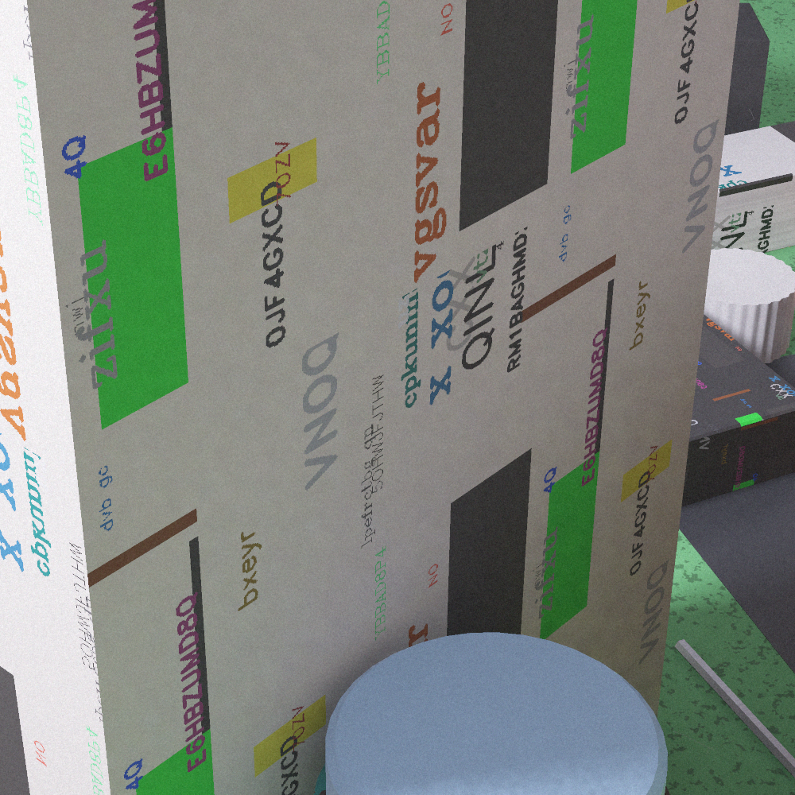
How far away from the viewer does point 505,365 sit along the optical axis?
401 mm

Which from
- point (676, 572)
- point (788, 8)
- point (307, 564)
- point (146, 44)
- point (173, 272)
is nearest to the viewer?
point (146, 44)

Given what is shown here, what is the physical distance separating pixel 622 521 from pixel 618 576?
1.8 centimetres

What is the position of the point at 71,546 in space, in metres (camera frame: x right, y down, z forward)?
(-0.057, 0.026, 0.321)

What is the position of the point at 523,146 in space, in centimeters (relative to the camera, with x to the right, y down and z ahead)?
(2.5, -5.1, 37.5)

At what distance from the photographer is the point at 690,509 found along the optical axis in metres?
0.627

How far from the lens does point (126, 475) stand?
1.048 ft

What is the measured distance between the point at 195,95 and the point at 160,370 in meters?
0.048

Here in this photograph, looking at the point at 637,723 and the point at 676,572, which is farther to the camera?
the point at 676,572

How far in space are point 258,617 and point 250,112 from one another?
107 mm

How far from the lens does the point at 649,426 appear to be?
1.525ft

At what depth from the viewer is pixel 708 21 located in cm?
41.2

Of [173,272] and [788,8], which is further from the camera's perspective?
[788,8]

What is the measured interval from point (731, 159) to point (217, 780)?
1.538 ft

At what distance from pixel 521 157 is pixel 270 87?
0.263 feet

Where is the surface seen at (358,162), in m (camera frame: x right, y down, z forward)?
(-0.007, -0.043, 0.336)

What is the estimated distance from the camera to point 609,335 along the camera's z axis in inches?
16.98

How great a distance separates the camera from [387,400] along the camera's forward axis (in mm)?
372

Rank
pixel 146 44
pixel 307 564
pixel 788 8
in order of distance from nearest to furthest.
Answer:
1. pixel 146 44
2. pixel 307 564
3. pixel 788 8

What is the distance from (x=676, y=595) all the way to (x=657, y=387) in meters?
0.146

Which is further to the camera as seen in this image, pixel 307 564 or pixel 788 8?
pixel 788 8

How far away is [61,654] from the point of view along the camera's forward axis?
1.116ft

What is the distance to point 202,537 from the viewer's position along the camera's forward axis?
13.47 inches
